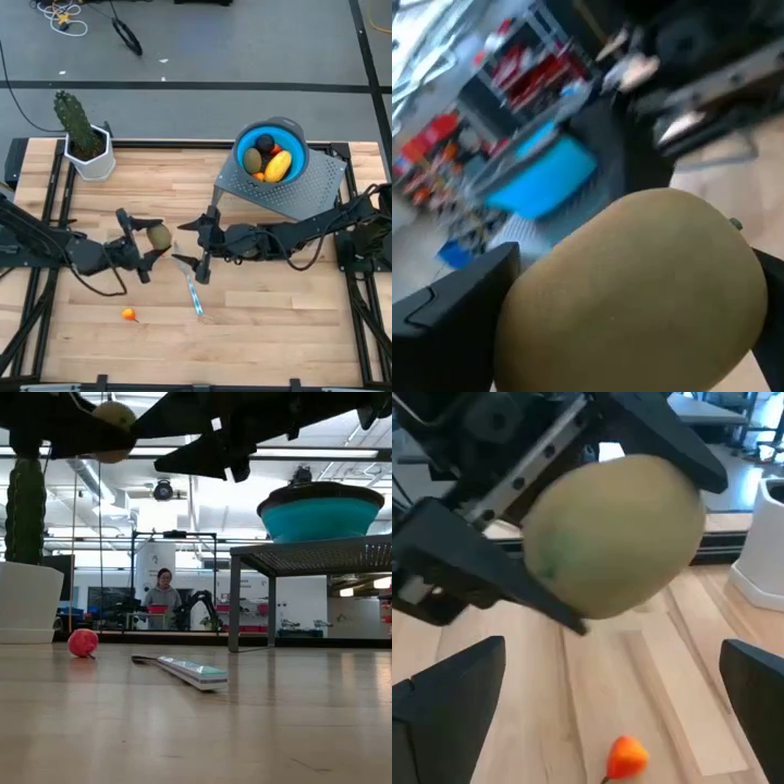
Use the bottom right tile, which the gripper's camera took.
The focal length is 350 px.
Q: Find the depth of the fruit seen at (611,536). Give it in cm. No need to be exact. Reply in plain English.
A: Its depth is about 10 cm.
Q: Which vertical adjustment, up or down in the camera picture, aims the jaws straight at the fruit seen at (611,536)? Reply in plain English.
A: It's up.
